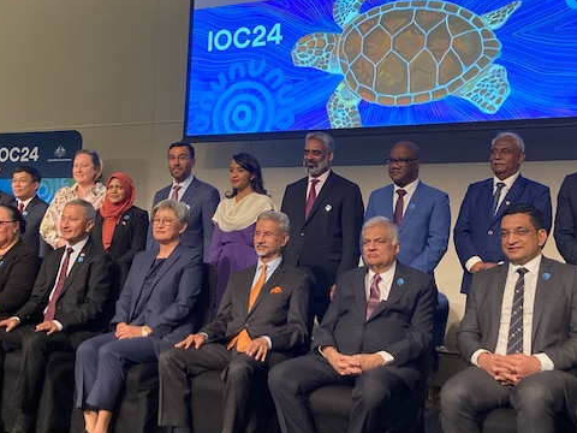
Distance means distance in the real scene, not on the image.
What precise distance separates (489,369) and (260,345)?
40.9 inches

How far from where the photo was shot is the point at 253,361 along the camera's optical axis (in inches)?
129

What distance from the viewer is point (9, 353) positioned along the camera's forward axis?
12.9 ft

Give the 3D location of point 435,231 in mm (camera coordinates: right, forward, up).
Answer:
(797, 4011, -82)

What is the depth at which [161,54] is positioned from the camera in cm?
701

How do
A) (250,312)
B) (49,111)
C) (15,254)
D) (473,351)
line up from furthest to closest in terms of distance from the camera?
(49,111), (15,254), (250,312), (473,351)

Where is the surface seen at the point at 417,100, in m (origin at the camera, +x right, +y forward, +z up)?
(0.86, 4.96, 0.77)

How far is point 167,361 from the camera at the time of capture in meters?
3.46

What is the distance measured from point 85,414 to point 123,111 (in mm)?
4092

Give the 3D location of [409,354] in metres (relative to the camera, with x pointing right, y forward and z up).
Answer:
(0.51, 3.11, -0.58)

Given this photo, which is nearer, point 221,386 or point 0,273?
point 221,386

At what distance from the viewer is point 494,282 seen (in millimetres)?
3044

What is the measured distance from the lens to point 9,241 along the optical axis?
433 cm

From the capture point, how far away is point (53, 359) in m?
3.82

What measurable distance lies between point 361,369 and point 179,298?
1131 mm

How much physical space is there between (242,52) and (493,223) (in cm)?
265

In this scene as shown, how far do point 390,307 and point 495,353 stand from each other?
507mm

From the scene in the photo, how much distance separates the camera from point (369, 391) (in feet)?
9.54

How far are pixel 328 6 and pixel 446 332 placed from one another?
98.6 inches

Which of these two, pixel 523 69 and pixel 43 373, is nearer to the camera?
pixel 43 373

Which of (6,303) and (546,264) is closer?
(546,264)

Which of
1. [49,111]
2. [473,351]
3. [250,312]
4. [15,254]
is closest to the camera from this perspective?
[473,351]

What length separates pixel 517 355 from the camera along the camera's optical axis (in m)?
2.79
